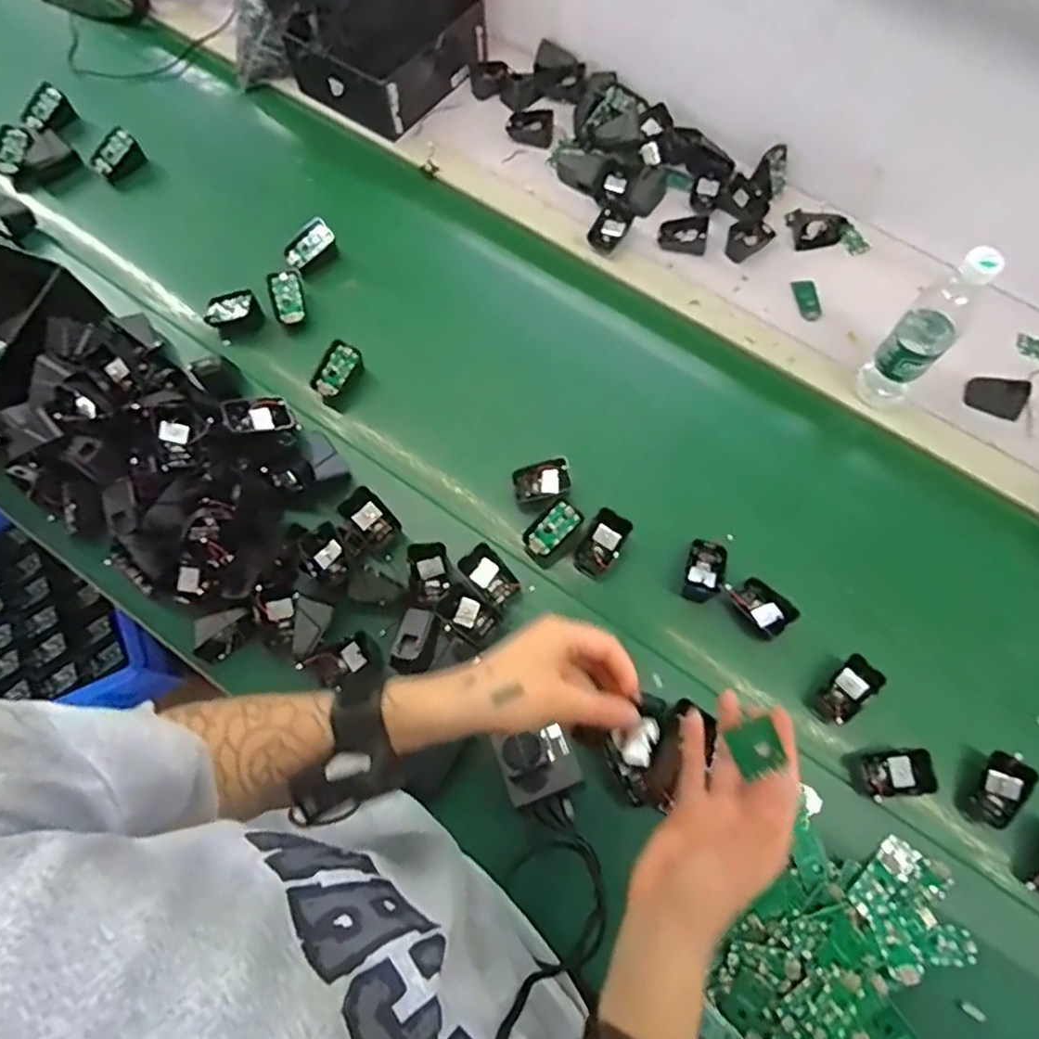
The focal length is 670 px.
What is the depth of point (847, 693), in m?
0.680
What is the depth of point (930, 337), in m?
0.705
